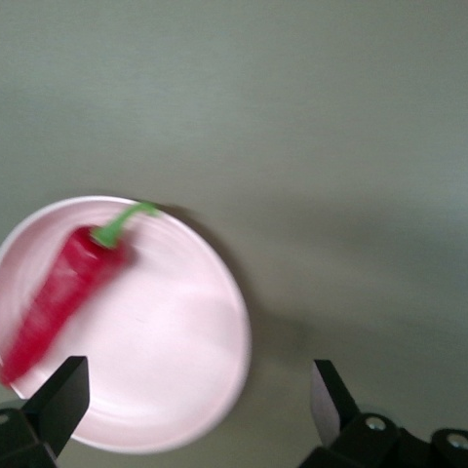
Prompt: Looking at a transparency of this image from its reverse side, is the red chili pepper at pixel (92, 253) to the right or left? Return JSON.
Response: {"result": "right"}

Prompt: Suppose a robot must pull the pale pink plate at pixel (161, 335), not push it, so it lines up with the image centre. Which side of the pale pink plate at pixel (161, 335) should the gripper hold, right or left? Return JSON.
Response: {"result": "right"}

